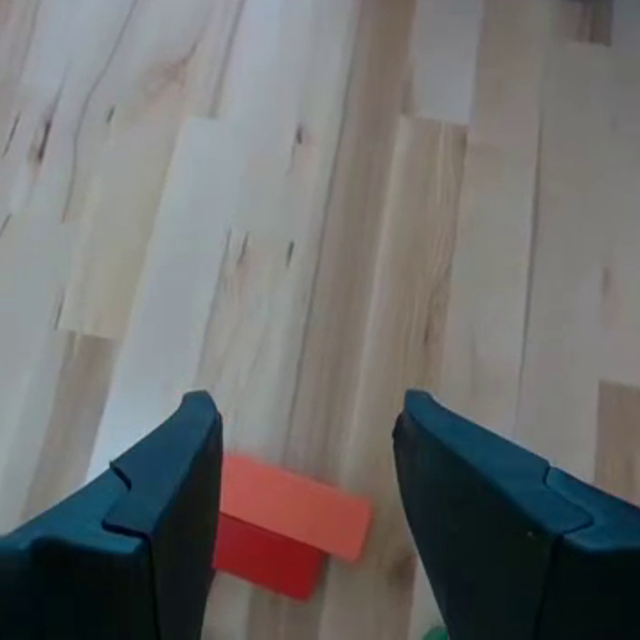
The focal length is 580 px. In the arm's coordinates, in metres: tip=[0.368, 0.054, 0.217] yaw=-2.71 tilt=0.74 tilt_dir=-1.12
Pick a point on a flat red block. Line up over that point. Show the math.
Flat red block: at (268, 558)
Going straight down, the gripper lands at: (281, 506)
Gap right in the picture ≈ -0.006 m
Gap up in the picture ≈ -0.023 m
Picture right, in the arm's axes = (cos(yaw), sin(yaw)) = (cos(-2.71), sin(-2.71)) = (-0.908, -0.418)
Picture up, in the arm's axes = (-sin(yaw), cos(yaw)) = (0.418, -0.908)
Move = gap right × picture right + gap up × picture up = -0.006 × (-0.908, -0.418) + (-0.023) × (0.418, -0.908) = (-0.004, 0.023) m
Target = tip + move = (0.368, 0.054) + (-0.004, 0.023) = (0.364, 0.077) m
Distance to move = √((-0.004)² + 0.023²) = 0.023 m
Lined up before moving (within 0.02 m)? 0.023 ≥ 0.02, so no
